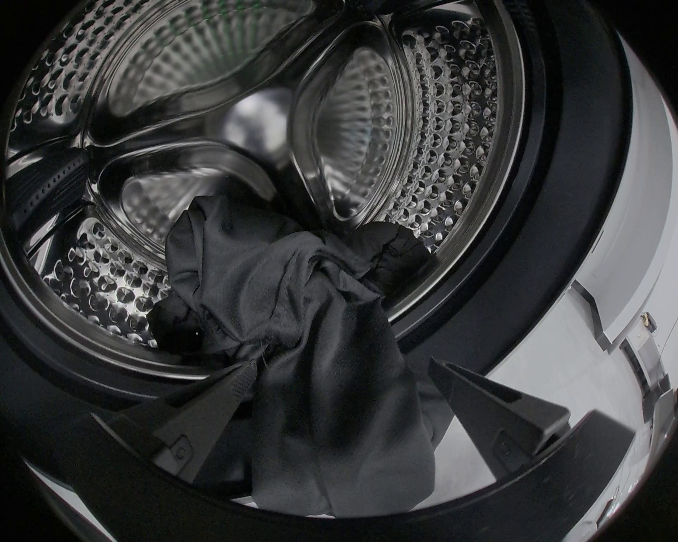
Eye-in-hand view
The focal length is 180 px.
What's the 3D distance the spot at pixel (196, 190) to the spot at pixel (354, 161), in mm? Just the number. 246
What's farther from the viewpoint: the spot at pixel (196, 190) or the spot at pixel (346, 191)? spot at pixel (346, 191)
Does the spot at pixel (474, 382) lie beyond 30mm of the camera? yep
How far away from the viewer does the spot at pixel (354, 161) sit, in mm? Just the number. 285
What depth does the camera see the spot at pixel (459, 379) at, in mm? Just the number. 69
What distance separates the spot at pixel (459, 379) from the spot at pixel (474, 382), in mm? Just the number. 8
